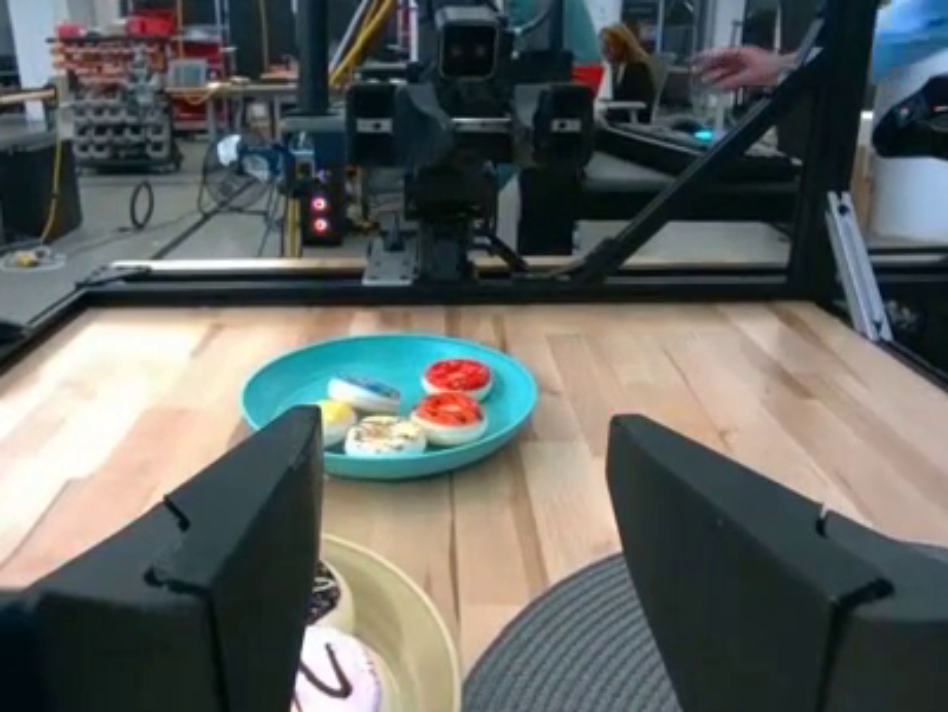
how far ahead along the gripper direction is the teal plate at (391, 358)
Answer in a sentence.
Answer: For the fingertips to be even with the teal plate at (391, 358), the arm must advance 40.7 cm.
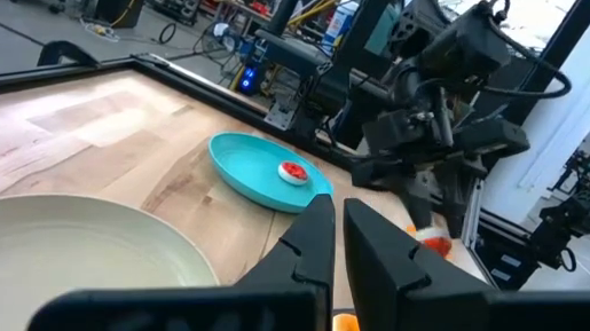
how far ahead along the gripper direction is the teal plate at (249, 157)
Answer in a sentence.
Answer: For the fingertips to be even with the teal plate at (249, 157), the arm must advance 37.4 cm.
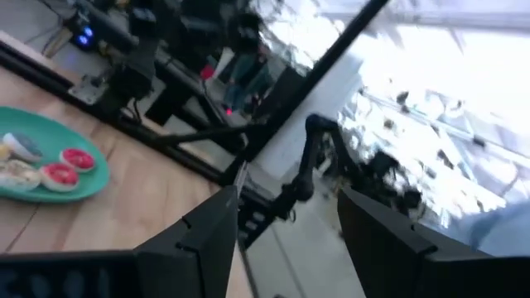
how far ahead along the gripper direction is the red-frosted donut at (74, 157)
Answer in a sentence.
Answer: For the fingertips to be even with the red-frosted donut at (74, 157), the arm must advance 30.0 cm.
